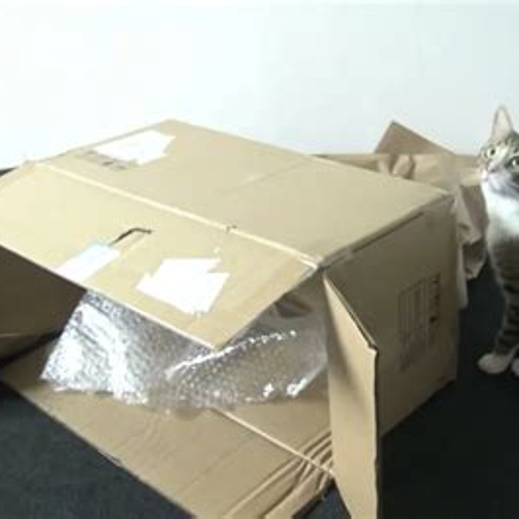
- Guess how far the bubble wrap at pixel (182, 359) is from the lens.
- 1.37 m
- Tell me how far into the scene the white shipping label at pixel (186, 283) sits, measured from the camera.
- 1.02 m
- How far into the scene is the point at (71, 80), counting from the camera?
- 1.61 m
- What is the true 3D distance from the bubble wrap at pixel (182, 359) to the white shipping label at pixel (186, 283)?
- 0.38 m
